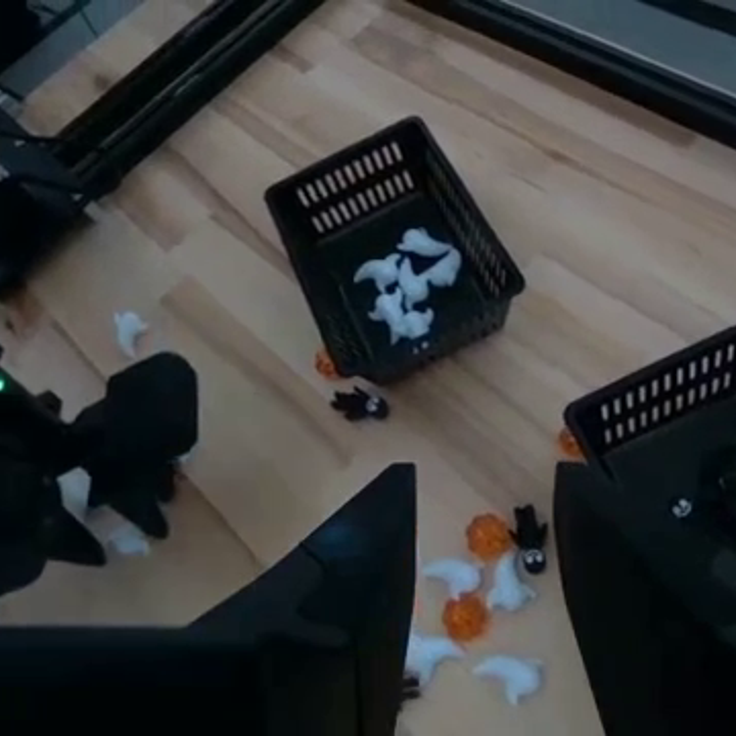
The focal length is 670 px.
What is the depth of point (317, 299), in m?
0.396
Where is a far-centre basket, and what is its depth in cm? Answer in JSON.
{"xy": [381, 191], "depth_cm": 46.0}
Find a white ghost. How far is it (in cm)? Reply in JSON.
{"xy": [516, 671], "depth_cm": 32.0}
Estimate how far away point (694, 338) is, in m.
0.382
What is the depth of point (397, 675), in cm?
8.5
